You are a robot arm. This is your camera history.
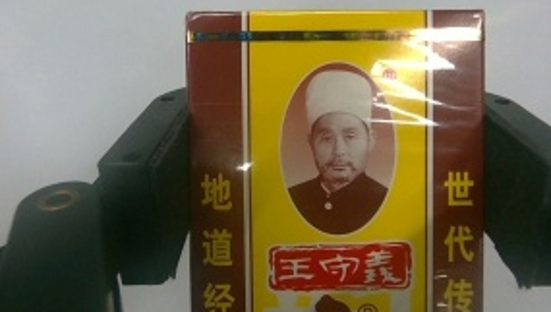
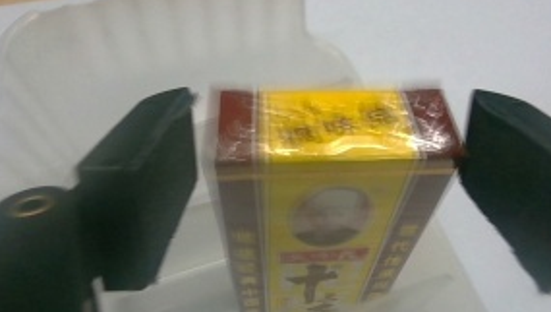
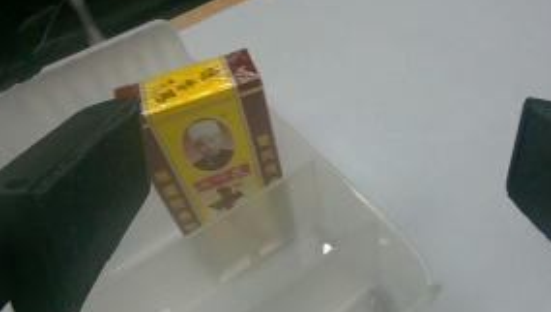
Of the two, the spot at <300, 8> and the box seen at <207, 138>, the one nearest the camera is the box seen at <207, 138>.
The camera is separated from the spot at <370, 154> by 29.5cm.
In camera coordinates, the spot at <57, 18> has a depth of 180.2cm.
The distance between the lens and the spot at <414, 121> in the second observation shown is 9.3cm.
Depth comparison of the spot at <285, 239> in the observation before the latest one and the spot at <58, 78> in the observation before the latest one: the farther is the spot at <58, 78> in the observation before the latest one.
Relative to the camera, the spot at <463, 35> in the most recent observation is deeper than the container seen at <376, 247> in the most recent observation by 17.1cm.
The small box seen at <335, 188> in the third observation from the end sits 9.1cm from the camera.
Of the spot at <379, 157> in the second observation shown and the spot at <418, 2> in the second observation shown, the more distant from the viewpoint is the spot at <418, 2> in the second observation shown.
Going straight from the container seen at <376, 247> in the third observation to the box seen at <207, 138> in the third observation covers 9.5cm.
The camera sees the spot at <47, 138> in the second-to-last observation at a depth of 18.6cm.
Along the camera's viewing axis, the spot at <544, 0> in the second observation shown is 33.3cm out.
